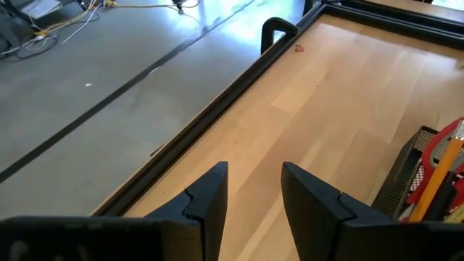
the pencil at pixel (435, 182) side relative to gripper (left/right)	right
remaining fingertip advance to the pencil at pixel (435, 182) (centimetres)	6.7
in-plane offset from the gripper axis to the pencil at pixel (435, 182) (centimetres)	15.2 to the right and 4.6 down
